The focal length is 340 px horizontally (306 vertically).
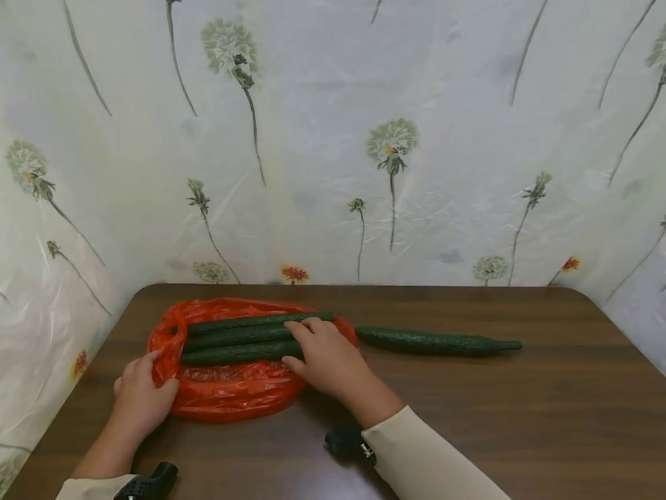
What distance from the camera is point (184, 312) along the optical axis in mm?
622

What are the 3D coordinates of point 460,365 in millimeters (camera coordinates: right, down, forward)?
(221, 223, 614)

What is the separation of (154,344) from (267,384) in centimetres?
23.0

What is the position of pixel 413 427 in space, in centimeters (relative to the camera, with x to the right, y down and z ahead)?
(9.7, 23.9, 42.4)

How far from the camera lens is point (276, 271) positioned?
0.749 metres

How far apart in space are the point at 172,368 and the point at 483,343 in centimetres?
54.0

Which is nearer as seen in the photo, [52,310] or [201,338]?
[52,310]

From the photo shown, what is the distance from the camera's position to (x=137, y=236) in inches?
24.93

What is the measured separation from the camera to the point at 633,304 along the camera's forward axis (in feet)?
2.231

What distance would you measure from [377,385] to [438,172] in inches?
15.59

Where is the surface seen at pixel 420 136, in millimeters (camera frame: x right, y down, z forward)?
(141, -204, 566)

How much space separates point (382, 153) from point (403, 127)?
0.182 feet

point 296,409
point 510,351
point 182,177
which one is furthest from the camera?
point 510,351

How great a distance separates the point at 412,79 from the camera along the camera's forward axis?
50.8cm

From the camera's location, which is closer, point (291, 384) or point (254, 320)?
point (291, 384)

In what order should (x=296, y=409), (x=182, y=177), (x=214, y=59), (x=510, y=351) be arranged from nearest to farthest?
(x=214, y=59)
(x=296, y=409)
(x=182, y=177)
(x=510, y=351)

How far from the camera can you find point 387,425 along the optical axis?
0.426m

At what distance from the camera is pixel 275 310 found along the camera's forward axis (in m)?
0.667

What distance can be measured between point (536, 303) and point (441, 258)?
242 mm

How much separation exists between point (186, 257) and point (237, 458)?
1.366ft

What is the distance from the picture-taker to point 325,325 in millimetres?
546

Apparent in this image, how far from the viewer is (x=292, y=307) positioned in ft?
2.268

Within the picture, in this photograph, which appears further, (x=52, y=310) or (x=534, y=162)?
(x=534, y=162)
